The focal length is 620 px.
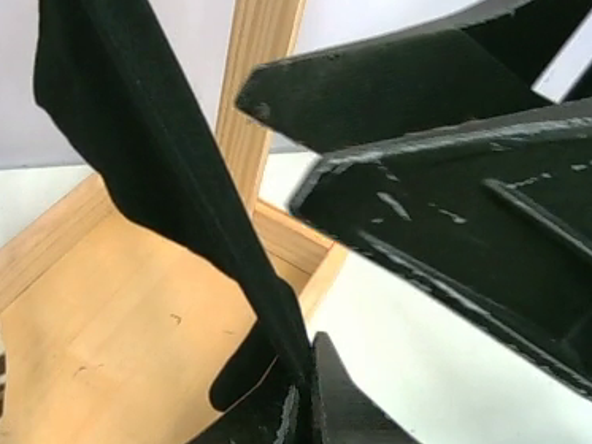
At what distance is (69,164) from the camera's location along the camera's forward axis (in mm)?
658

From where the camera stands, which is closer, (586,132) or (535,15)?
(586,132)

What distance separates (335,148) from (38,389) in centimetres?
39.2

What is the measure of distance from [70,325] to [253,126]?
22.6 cm

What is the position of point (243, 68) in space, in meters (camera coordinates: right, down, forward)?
(-0.040, -0.116, 0.484)

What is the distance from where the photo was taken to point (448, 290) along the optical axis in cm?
12.2

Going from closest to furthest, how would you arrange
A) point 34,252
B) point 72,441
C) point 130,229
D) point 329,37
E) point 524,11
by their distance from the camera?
point 524,11 < point 72,441 < point 34,252 < point 130,229 < point 329,37

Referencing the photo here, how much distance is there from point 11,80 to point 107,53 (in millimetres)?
530

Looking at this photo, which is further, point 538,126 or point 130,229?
point 130,229

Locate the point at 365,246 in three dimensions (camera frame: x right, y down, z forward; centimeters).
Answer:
(1.3, 0.5, 11.5)

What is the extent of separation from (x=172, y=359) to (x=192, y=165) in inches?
17.28

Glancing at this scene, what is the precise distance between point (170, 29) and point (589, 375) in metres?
0.55

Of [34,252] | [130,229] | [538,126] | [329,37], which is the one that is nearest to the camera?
[538,126]

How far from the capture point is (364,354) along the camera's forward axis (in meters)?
0.57

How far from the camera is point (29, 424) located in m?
0.46

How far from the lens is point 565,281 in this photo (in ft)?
0.42

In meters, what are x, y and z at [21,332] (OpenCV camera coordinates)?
(-0.224, 0.090, 0.504)

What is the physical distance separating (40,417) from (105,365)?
6.3cm

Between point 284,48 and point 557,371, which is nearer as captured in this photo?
point 557,371

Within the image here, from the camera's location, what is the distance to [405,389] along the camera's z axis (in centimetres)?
55.7

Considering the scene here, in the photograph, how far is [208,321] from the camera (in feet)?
1.81

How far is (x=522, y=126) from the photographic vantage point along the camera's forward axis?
112 millimetres

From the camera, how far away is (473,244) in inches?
4.71
